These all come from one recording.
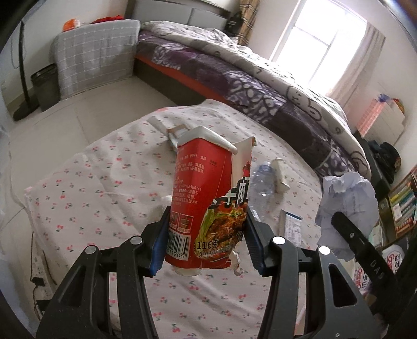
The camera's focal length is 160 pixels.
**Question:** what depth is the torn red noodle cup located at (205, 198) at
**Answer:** That's 9.2 cm.

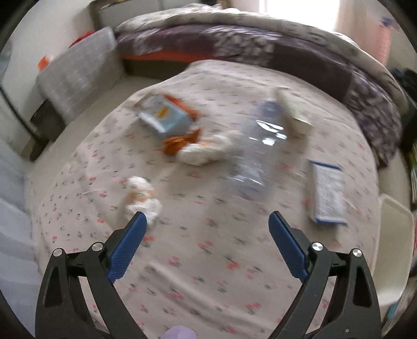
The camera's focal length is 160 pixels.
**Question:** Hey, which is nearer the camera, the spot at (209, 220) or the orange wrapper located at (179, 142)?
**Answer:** The spot at (209, 220) is closer.

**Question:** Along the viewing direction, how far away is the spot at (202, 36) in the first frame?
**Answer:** Approximately 125.6 cm.

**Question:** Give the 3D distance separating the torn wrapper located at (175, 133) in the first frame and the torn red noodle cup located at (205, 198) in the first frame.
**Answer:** Somewhere around 29.4 cm.

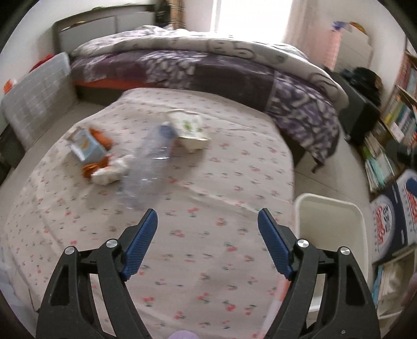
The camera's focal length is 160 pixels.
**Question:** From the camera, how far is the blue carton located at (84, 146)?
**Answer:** The depth is 26.5 cm.

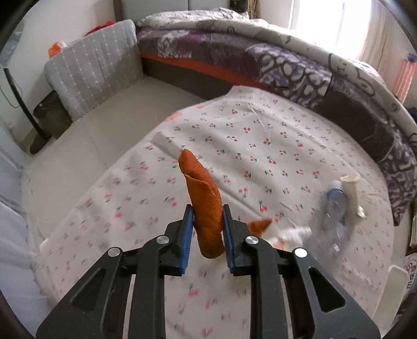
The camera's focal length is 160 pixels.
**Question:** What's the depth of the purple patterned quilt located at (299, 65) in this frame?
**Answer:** Close to 35.9 cm.

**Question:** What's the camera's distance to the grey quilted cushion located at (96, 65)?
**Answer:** About 67.4 cm.

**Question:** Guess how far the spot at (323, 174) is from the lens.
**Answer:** 24.3 cm or so.

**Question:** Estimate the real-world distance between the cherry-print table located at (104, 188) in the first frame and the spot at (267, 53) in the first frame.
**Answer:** About 289.4 cm apart.

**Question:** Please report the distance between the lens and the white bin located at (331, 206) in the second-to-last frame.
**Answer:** 27.3 cm from the camera.

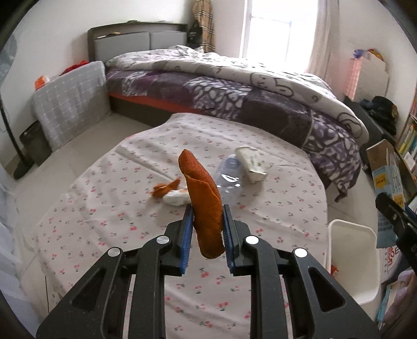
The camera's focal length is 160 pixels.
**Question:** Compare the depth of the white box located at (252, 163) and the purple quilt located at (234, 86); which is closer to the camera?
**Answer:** The white box is closer to the camera.

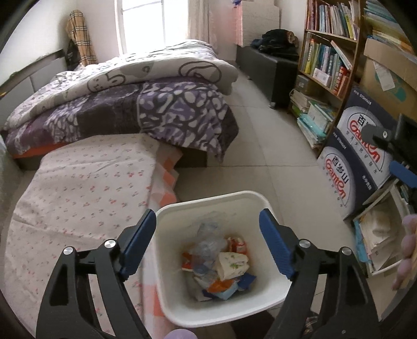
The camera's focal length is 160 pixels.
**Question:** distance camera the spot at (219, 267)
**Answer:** Its depth is about 34.9 cm.

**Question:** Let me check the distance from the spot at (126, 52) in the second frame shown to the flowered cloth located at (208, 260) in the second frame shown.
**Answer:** roughly 129.9 cm

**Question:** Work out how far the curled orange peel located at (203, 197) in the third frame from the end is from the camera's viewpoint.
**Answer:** Depth: 11.5 cm.

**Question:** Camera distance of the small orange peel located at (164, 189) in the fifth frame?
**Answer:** Its depth is about 32.0 cm.

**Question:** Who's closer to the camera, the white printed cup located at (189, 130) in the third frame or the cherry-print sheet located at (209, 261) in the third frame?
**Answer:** The cherry-print sheet sits closer.

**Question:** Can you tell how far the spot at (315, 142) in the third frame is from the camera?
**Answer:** Approximately 43.3 cm.

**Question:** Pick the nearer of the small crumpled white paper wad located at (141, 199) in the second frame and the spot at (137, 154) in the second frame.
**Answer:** The small crumpled white paper wad located at (141, 199) in the second frame is the nearer one.

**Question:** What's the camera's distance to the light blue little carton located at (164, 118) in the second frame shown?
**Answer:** Its depth is about 25.3 cm.

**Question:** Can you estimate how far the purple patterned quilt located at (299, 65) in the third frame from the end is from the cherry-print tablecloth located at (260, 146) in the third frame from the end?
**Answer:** 34.5 cm

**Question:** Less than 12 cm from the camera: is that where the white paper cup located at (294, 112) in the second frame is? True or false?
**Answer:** False.

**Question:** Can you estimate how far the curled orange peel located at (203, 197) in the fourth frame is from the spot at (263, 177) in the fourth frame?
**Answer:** Estimated: 15.8 cm.

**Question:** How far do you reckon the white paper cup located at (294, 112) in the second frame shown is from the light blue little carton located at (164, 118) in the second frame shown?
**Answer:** That's roughly 21.1 cm.

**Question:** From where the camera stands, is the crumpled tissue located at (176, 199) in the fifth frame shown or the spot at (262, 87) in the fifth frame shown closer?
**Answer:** Should be the crumpled tissue located at (176, 199) in the fifth frame shown.

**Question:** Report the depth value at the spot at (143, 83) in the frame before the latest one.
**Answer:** Maybe 80.1 cm.

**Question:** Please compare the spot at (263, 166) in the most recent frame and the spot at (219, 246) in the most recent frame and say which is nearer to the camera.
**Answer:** The spot at (219, 246) in the most recent frame, by the look of it.

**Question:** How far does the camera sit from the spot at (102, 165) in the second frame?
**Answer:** About 25.2 cm.

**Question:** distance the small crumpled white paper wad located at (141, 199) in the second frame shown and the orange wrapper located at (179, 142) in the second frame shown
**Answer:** 10.4 cm

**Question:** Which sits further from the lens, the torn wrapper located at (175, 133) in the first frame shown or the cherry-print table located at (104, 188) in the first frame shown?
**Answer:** The torn wrapper is the more distant one.

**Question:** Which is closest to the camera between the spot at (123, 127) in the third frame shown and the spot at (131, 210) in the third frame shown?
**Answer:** The spot at (131, 210) in the third frame shown is closest.

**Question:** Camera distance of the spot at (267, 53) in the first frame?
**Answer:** Its depth is about 201.8 cm.

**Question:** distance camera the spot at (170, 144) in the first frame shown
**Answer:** Somewhere near 37.2 cm.

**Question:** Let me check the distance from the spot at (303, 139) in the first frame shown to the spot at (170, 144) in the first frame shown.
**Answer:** It's about 49.4 cm.

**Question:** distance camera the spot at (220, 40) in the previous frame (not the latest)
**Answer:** Somewhere near 208.7 cm.

